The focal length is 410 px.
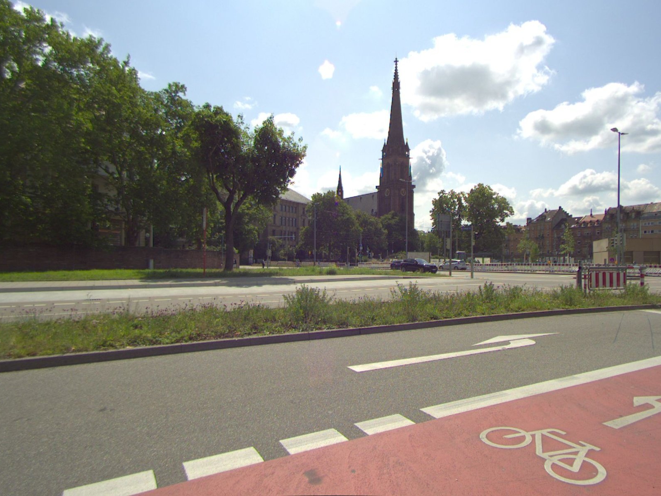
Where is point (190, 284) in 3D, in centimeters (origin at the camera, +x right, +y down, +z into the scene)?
(-622, 156, 1816)

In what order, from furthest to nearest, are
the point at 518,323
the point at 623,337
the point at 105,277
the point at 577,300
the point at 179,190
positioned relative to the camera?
the point at 179,190 > the point at 105,277 > the point at 577,300 > the point at 518,323 > the point at 623,337

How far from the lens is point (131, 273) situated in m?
20.2

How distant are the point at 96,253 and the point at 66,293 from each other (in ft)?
82.4

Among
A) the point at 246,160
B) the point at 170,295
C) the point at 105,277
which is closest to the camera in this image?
the point at 170,295

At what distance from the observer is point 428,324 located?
26.0ft

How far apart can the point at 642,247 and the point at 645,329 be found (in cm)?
5930

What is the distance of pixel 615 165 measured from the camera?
35.9 meters

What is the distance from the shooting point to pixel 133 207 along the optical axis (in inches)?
1396

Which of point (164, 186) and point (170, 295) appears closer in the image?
point (170, 295)

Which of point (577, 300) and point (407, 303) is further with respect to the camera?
point (577, 300)

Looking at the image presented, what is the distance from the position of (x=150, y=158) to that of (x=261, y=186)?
21123 mm

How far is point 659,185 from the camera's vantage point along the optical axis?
17.2m

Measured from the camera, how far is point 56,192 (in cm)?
3106

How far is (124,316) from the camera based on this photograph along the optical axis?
6.69m

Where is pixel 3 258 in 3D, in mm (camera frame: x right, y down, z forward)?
(-24233, 708, 30378)

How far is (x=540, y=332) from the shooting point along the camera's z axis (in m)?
7.38

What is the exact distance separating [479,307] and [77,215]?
31779 mm

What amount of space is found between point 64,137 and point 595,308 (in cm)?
3102

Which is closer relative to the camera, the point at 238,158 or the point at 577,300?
the point at 577,300

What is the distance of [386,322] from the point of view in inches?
298

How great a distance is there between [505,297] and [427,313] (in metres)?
3.16

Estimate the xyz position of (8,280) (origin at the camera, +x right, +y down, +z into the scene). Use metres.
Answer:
(-13.13, 1.27, 16.75)
